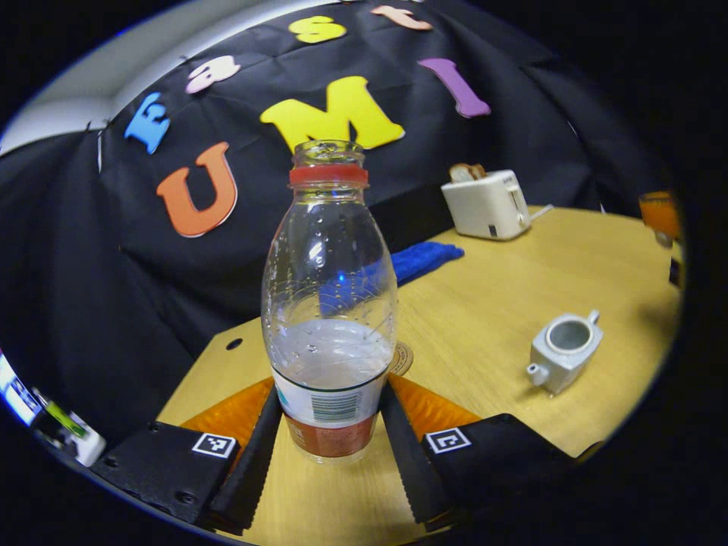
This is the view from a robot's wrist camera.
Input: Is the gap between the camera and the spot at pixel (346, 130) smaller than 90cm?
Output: yes
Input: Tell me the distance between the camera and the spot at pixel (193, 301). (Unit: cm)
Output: 61.9
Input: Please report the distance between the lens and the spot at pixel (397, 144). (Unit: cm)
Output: 61.8
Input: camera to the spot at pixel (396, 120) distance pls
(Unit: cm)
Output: 59.3
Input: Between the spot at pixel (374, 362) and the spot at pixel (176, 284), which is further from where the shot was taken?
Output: spot at pixel (176, 284)
